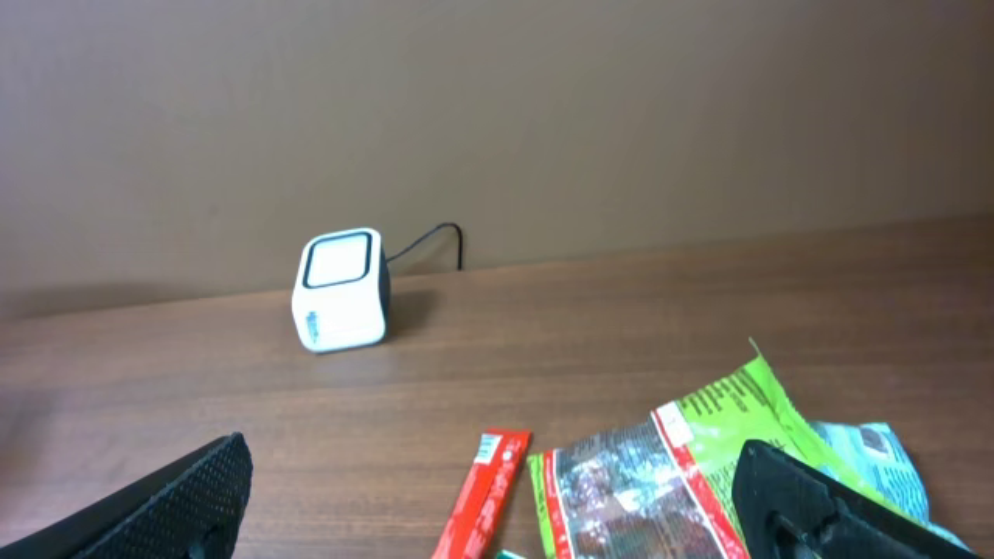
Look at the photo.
**Side offset from my fingertips to the red packet? A rough figure will do.**
left by 1 centimetre

**What distance is the red packet from the camera at? A rough figure will do.**
30 centimetres

**What's the remaining forward stroke to the barcode at (x=491, y=440)? A rough figure will do.**
21 centimetres

**how far up or down should you move the gripper, in its own frame, to line up on the red packet? A rough figure will do.**
down by 19 centimetres

